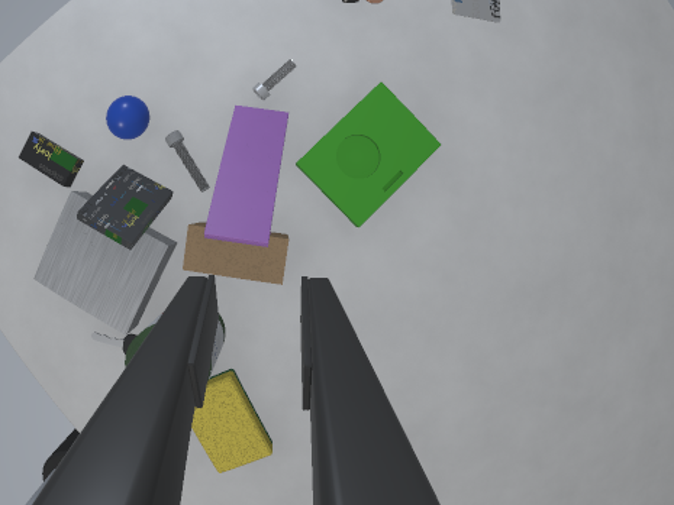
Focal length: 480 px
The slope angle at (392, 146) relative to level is 0 deg.
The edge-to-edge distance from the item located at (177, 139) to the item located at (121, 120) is 2 centimeters.
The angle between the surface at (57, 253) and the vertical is 90 deg.
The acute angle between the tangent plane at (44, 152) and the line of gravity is 90 deg.
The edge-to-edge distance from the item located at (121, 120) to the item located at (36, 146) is 4 centimeters.
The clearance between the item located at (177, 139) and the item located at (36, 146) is 8 centimeters.
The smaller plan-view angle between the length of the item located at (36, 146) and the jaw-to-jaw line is 29 deg.
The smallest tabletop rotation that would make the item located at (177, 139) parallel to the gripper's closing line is 57 deg.
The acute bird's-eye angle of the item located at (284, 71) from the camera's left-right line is 43 deg.
